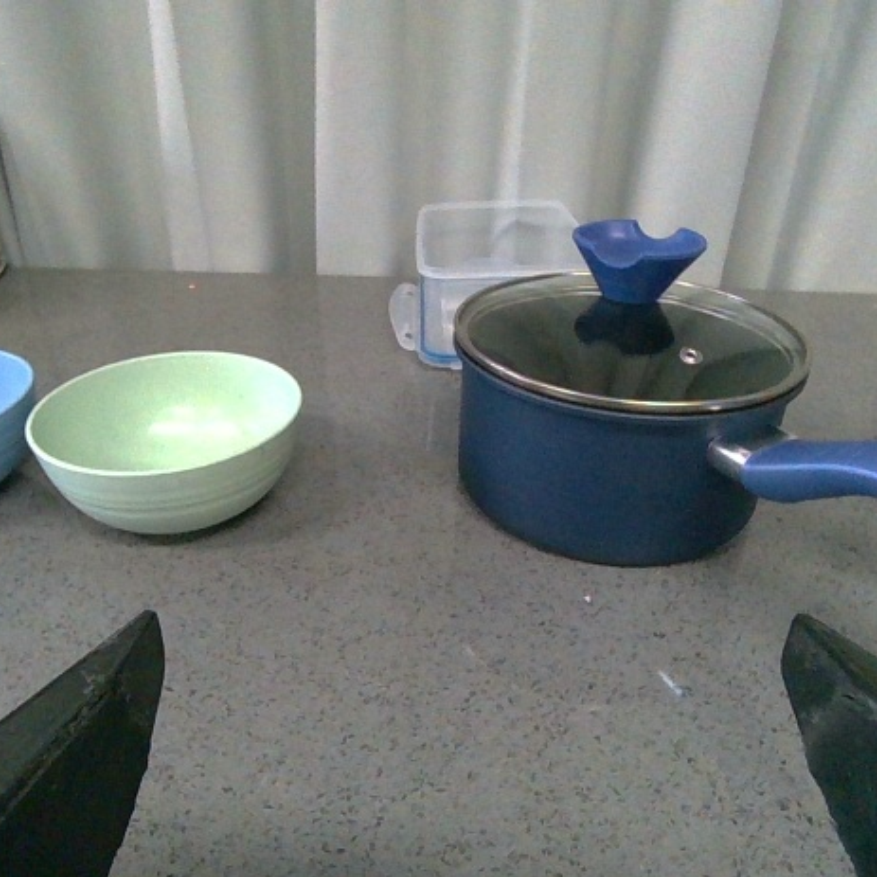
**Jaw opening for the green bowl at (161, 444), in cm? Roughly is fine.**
12 centimeters.

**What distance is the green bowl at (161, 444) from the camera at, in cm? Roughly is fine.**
43 centimeters.

